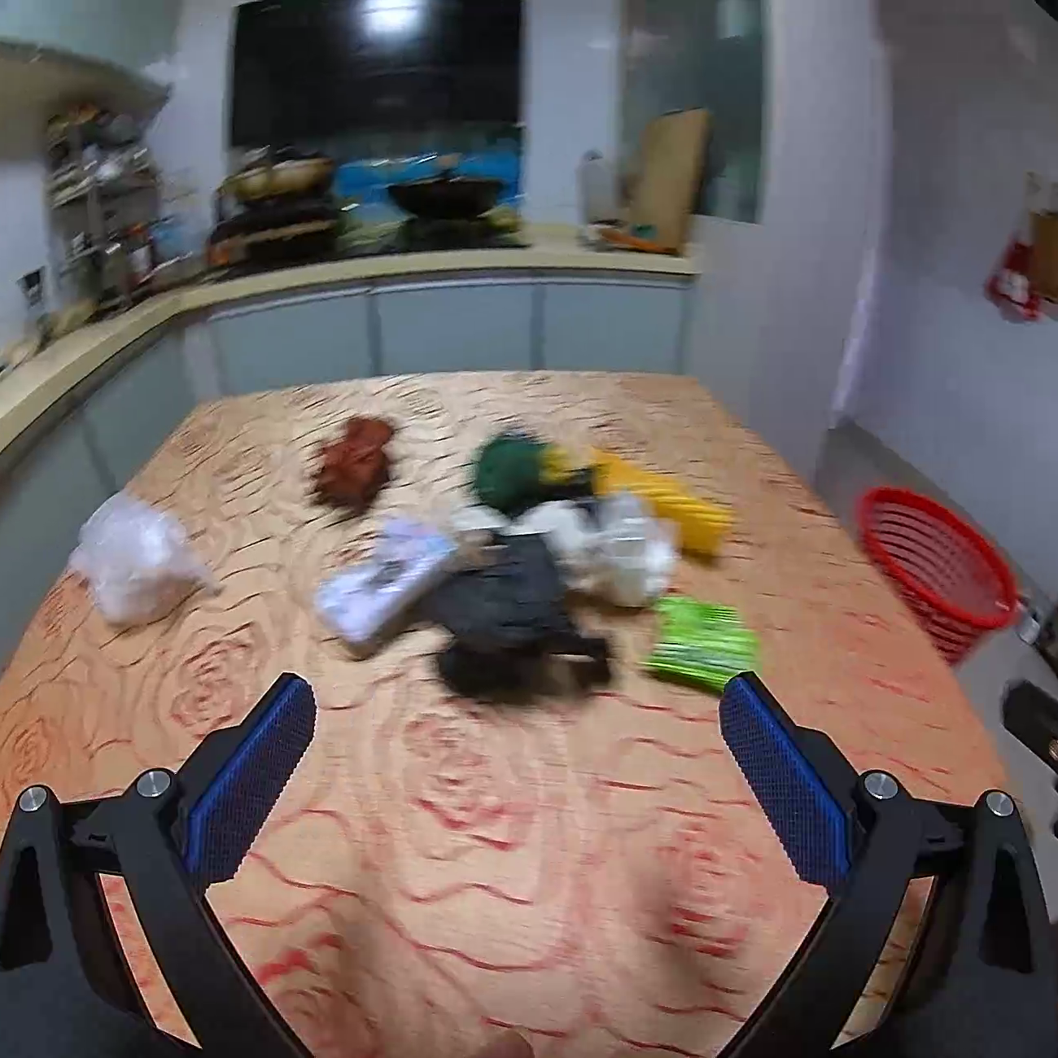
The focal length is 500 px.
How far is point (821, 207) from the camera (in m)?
0.720
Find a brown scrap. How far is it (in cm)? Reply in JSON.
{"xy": [355, 469], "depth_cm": 33.4}
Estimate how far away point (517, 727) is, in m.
0.227
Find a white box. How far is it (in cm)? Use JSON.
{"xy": [385, 586], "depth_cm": 25.3}
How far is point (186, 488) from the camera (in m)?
0.392
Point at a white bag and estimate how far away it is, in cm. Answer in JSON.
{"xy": [621, 546], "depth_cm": 25.2}
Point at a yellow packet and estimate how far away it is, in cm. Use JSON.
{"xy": [678, 496], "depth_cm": 30.4}
